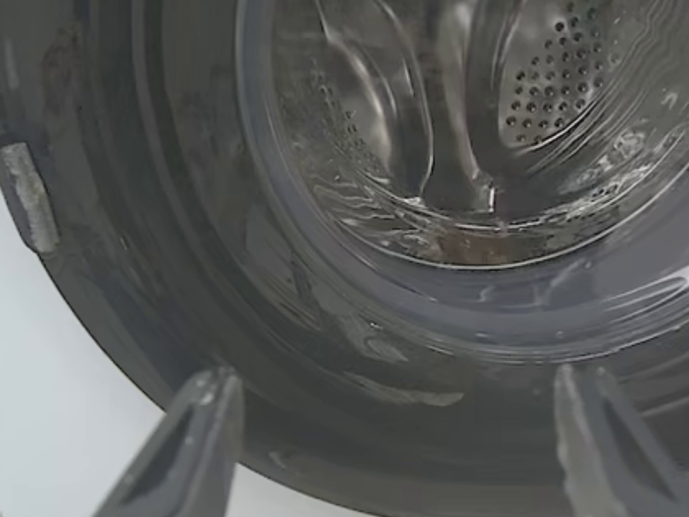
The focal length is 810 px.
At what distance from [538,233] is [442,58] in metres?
0.116

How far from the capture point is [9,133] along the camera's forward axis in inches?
13.50

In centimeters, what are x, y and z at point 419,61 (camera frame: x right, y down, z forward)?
(3.8, -9.9, 41.8)

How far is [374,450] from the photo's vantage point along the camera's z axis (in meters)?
0.432

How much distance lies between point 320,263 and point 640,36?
0.682ft

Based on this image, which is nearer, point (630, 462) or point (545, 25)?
point (630, 462)

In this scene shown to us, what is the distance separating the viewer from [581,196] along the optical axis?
464 mm

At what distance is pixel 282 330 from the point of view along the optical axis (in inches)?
15.97

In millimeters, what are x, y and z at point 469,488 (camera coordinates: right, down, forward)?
(71, 131, 445)

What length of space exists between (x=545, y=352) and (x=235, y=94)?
0.212 metres

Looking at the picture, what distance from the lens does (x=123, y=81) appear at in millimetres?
345

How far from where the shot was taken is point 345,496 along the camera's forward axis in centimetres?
44.1

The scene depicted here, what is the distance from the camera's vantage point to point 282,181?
40.0 centimetres

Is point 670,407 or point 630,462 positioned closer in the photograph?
point 630,462

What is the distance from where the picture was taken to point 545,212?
0.464m

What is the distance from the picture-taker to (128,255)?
372 millimetres

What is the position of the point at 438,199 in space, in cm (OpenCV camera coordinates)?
(5.2, -3.2, 44.8)

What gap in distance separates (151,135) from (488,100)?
180 mm

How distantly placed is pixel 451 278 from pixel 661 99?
15.4cm

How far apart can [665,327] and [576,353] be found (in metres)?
0.053

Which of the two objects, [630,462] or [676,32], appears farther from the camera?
[676,32]
